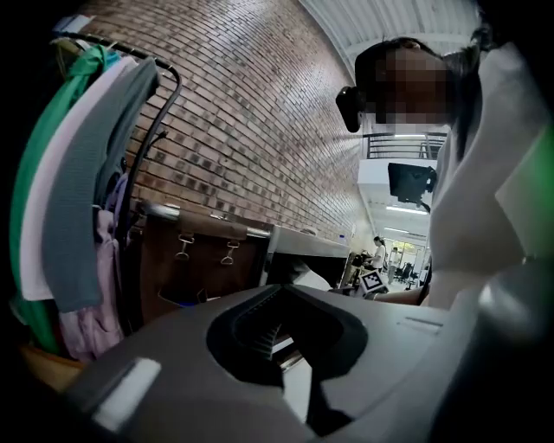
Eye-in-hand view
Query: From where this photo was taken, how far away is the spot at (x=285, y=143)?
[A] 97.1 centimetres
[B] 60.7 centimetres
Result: [A] 97.1 centimetres
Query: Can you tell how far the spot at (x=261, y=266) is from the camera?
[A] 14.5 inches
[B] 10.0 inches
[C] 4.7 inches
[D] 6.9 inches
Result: [A] 14.5 inches
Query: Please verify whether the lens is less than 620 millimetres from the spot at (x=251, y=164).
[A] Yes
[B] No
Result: [B] No
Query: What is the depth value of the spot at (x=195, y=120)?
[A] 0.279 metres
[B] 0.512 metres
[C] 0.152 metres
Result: [B] 0.512 metres
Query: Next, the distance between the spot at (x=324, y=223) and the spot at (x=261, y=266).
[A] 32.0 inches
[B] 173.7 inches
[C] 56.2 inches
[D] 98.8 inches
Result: [C] 56.2 inches
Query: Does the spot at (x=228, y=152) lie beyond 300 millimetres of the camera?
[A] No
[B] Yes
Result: [B] Yes
